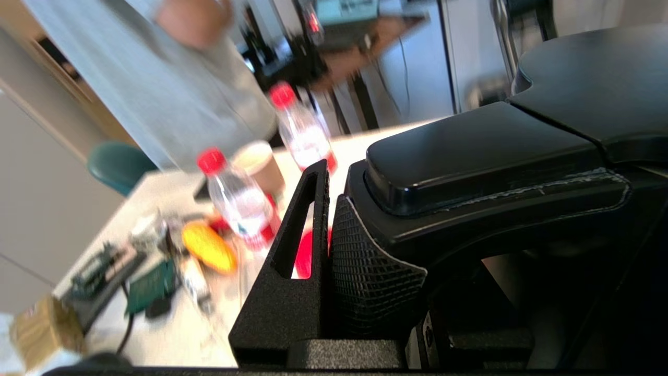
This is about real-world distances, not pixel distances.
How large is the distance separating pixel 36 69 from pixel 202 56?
162.5cm

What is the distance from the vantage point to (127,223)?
0.769 m

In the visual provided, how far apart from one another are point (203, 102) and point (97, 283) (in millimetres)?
415

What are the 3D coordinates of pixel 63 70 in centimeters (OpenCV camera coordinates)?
(-143.2, -65.0, 177.9)

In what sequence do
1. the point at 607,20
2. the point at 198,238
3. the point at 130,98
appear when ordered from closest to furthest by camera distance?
1. the point at 198,238
2. the point at 130,98
3. the point at 607,20

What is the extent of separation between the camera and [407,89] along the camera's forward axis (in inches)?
73.49

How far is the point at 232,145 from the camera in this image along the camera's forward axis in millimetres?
830

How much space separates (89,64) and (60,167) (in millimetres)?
1315

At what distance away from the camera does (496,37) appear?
5.198 ft

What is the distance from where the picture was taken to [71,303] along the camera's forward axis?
622 millimetres

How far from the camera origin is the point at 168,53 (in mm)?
669

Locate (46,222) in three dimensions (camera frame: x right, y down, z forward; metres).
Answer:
(-1.317, 0.135, 1.539)

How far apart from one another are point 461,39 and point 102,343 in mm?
1775

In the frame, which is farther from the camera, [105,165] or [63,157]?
[63,157]

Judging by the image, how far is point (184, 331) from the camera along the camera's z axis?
0.500 meters

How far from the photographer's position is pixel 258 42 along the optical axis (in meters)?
1.313

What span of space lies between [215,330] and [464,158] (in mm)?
502

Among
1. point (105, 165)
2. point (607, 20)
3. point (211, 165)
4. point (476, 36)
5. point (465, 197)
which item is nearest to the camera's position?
point (465, 197)

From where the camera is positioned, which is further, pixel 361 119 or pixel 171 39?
pixel 361 119

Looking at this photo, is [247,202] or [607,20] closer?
[247,202]

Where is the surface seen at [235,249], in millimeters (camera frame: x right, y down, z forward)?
(-170, 97, 584)

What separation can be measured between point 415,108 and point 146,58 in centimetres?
154.1

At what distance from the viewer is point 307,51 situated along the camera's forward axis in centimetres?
106.9
